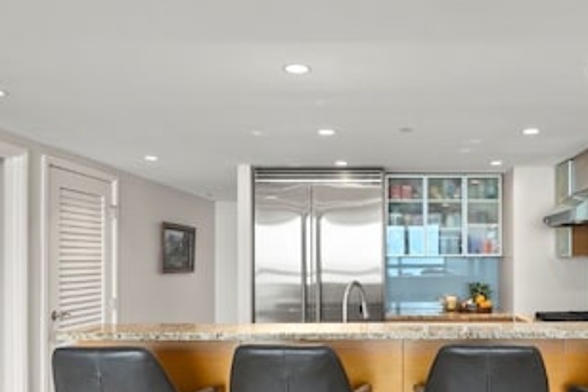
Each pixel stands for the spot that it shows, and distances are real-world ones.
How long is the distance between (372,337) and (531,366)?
69 centimetres

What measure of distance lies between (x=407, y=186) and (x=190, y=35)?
3433mm

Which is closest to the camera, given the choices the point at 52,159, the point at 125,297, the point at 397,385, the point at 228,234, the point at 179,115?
the point at 397,385

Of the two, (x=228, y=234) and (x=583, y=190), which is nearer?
(x=583, y=190)

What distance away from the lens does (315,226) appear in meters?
5.04

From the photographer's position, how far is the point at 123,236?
556 cm

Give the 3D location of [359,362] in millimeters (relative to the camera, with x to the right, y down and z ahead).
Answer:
(269, 683, 2412)

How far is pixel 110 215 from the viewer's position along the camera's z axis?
5280 millimetres

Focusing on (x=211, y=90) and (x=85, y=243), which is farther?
(x=85, y=243)

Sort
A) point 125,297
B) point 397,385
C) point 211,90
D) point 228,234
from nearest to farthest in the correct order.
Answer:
1. point 397,385
2. point 211,90
3. point 125,297
4. point 228,234

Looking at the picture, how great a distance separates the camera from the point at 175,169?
5.38 meters

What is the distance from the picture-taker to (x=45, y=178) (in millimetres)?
4365

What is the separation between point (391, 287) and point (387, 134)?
225 centimetres

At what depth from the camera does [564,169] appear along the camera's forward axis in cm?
450

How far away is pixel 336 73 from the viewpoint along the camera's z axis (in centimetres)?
258

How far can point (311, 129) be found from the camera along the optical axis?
3.68m

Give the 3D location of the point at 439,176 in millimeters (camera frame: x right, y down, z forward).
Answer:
(1313, -169, 5321)

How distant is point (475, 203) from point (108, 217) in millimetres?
3114

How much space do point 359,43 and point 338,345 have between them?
118cm

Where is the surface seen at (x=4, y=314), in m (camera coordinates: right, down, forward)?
(-1.76, 0.76, 4.03)

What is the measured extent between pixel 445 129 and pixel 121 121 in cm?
184

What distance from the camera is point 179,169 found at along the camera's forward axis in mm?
5395

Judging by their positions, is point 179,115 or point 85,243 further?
point 85,243
